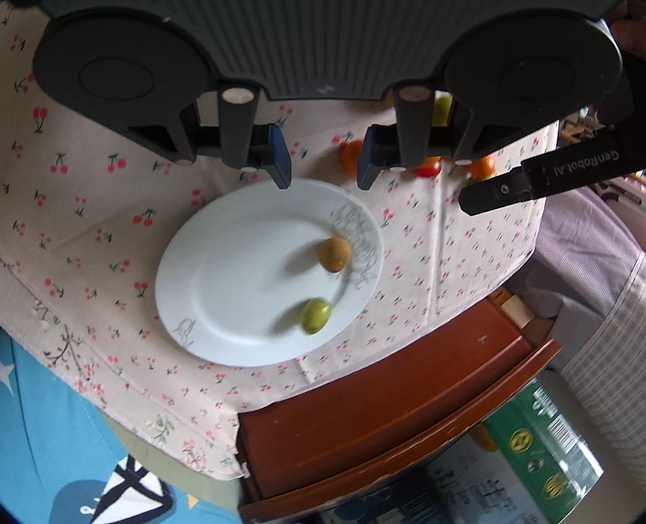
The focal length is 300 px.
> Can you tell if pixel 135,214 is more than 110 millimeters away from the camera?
Yep
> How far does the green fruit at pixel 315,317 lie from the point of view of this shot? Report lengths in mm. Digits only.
278
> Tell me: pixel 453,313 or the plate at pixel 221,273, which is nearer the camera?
plate at pixel 221,273
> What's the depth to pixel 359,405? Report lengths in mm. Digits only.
357
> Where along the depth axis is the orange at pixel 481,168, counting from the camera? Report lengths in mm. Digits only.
258
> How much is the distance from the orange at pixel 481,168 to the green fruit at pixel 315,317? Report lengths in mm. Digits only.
217
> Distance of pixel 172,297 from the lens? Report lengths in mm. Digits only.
214
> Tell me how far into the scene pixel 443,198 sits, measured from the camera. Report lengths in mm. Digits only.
291
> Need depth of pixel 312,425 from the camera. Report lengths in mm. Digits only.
345
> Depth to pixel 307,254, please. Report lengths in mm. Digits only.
257
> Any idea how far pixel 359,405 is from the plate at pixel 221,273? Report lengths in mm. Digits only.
257
